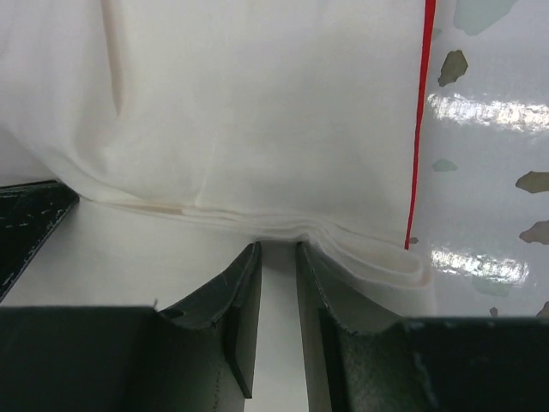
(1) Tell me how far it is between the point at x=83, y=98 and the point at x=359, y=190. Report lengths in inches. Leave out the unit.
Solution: 5.2
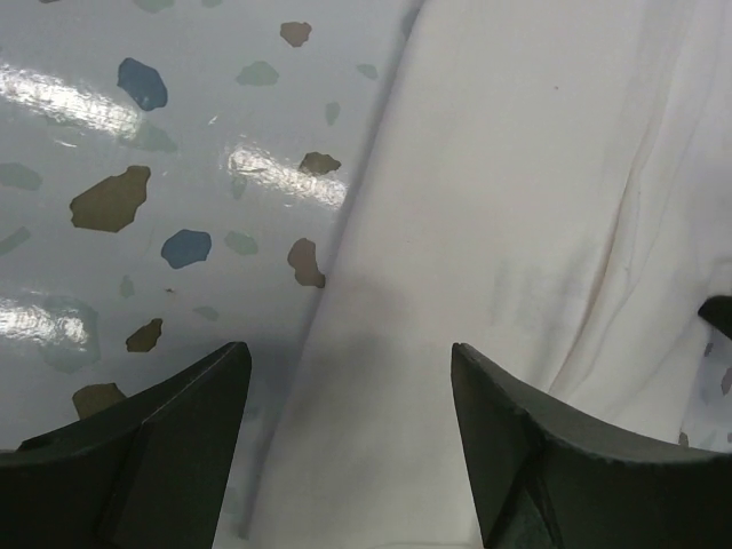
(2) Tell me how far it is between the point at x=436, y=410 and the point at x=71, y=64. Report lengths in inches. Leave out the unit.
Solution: 7.0
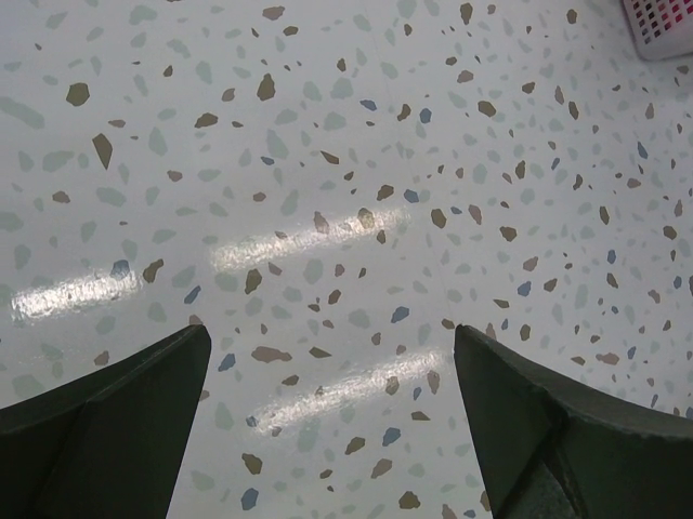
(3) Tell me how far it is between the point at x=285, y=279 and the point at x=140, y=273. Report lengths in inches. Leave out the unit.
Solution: 4.2
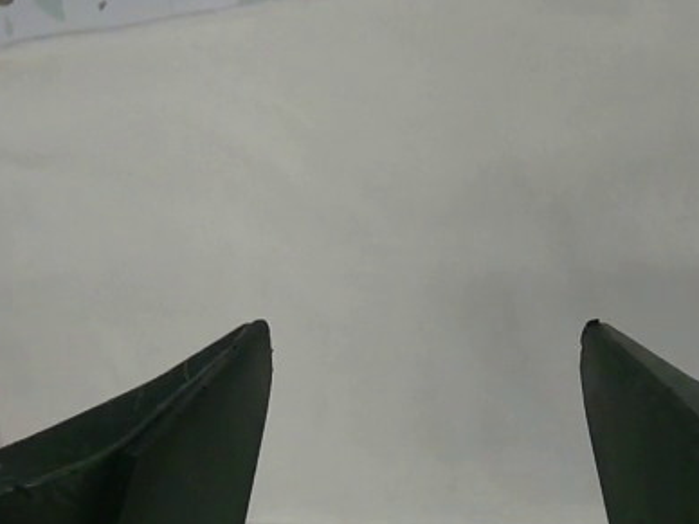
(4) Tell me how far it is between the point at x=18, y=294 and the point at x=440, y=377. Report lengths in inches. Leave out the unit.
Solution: 9.1
